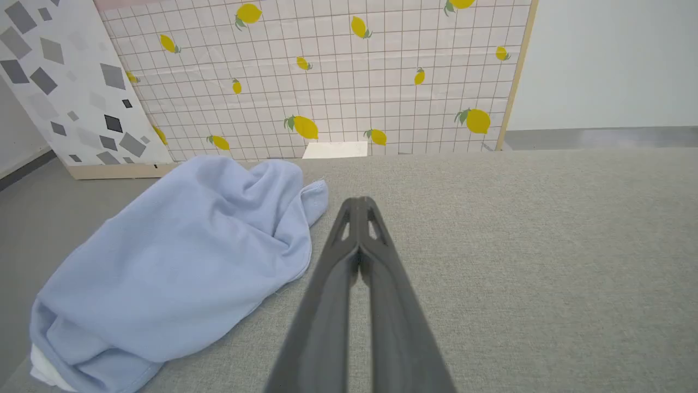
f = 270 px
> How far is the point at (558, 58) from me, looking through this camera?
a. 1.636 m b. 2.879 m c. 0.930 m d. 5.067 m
c.
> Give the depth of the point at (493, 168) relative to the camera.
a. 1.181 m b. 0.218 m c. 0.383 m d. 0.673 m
c.
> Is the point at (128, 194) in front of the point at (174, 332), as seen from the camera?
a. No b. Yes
a.
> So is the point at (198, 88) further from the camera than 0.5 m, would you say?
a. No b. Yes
b.
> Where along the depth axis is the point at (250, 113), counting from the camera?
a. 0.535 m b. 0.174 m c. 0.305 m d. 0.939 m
d.
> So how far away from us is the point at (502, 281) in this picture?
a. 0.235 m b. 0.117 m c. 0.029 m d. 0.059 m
a.
